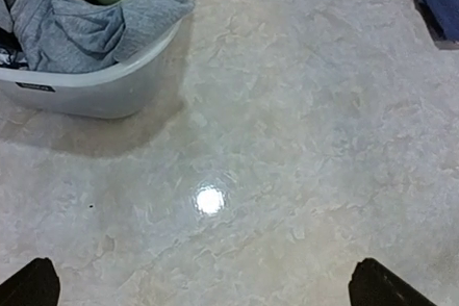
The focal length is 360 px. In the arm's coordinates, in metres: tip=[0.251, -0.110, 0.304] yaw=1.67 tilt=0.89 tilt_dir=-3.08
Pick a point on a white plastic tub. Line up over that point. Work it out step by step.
White plastic tub: pixel (136, 85)
Going straight down, the gripper lands at: (192, 269)
Error right in the picture ≈ -0.062 m
Error up in the picture ≈ 0.186 m
Picture right, in the arm's axes = (cos(yaw), sin(yaw)) = (cos(1.67), sin(1.67)) = (-0.099, 0.995)
Picture up, in the arm's axes = (-sin(yaw), cos(yaw)) = (-0.995, -0.099)
Move = error right × picture right + error up × picture up = -0.062 × (-0.099, 0.995) + 0.186 × (-0.995, -0.099) = (-0.179, -0.080) m
Target = tip + move = (0.251, -0.110) + (-0.179, -0.080) = (0.072, -0.190) m
Distance to move = √((-0.179)² + (-0.080)²) = 0.196 m
Lined up already (within 0.02 m)? 0.196 ≥ 0.02, so no
